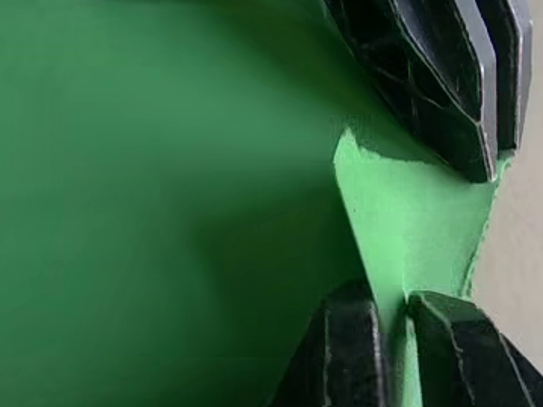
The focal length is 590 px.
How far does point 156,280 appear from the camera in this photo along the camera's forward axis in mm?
102

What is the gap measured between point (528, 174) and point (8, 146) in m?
0.107

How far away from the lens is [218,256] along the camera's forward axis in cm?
10.6

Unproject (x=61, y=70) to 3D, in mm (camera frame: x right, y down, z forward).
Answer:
(-39, -25, 118)

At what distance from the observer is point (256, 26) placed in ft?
0.438

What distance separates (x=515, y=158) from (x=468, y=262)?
33 mm

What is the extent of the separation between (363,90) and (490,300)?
0.177ft

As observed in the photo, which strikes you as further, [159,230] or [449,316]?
[159,230]

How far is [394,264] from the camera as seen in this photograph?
106 mm

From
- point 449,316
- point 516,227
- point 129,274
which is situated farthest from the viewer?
point 516,227

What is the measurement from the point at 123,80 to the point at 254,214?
0.037 meters

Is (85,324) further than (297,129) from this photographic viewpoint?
No

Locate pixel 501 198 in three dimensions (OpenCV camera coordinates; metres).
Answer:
(0.051, -0.001, 0.127)

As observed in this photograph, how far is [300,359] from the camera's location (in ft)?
0.242

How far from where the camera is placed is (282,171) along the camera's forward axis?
0.118 meters

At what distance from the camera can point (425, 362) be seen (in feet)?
0.278

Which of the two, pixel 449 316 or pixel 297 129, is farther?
pixel 297 129

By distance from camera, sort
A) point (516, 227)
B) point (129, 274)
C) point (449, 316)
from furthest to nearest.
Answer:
1. point (516, 227)
2. point (129, 274)
3. point (449, 316)

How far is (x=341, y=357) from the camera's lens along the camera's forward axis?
7.2cm

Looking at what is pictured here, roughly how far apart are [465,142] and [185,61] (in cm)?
6.0

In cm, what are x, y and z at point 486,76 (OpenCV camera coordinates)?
(4.2, -2.5, 11.1)

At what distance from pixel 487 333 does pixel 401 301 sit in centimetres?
2.5

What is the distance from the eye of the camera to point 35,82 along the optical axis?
0.116 metres
